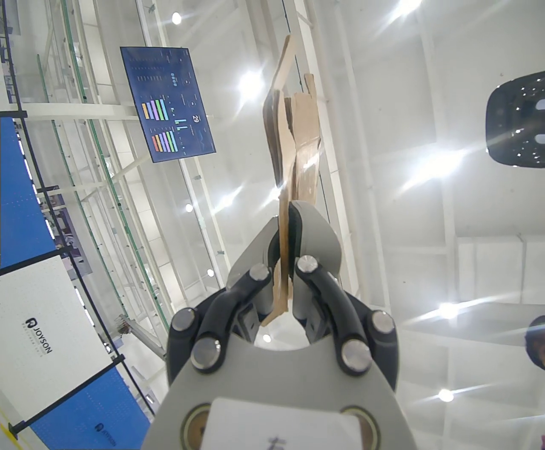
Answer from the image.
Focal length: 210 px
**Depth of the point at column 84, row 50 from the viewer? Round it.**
335 centimetres

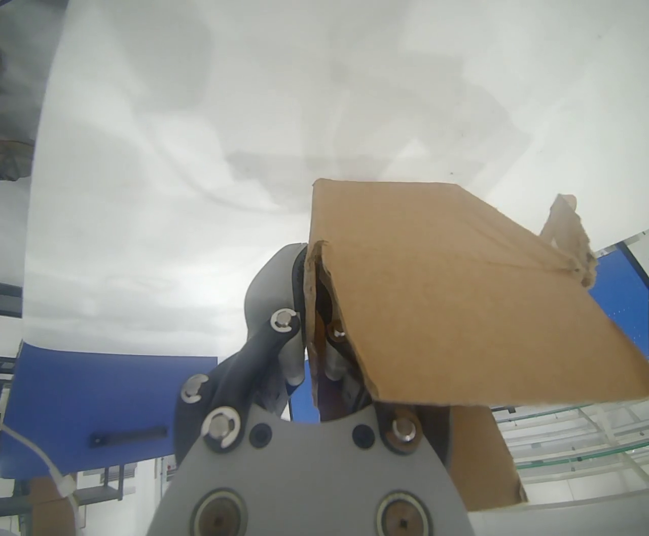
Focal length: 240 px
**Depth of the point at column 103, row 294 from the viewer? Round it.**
23 centimetres

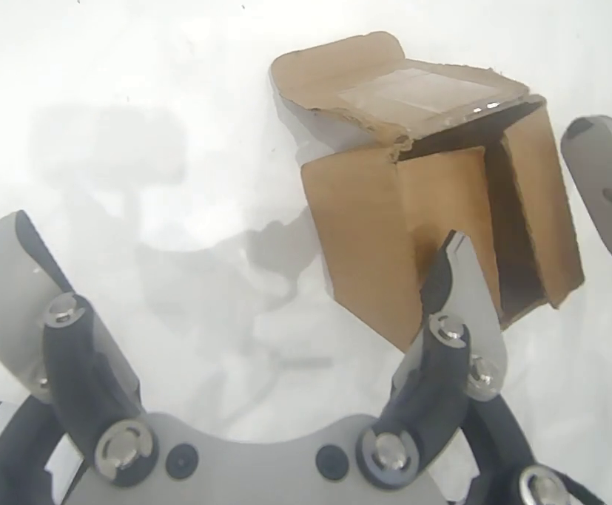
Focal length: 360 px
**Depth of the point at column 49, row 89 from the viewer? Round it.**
14 centimetres

